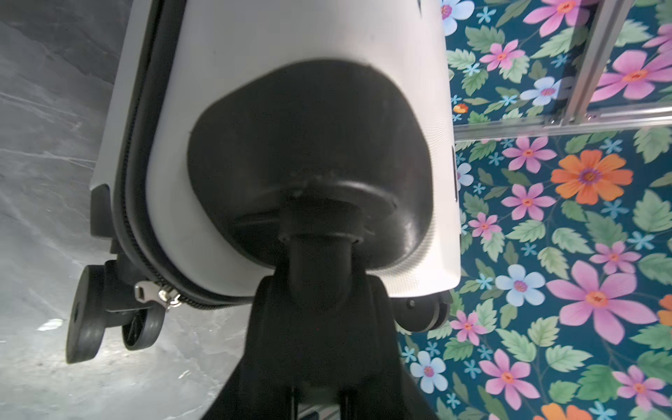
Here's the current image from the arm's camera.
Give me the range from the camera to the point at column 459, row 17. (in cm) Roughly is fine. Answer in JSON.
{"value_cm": 41}

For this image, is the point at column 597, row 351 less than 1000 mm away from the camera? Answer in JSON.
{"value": true}

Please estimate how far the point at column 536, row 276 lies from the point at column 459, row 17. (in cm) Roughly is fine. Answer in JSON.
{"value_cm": 53}

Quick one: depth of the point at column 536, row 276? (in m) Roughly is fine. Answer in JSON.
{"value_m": 0.53}

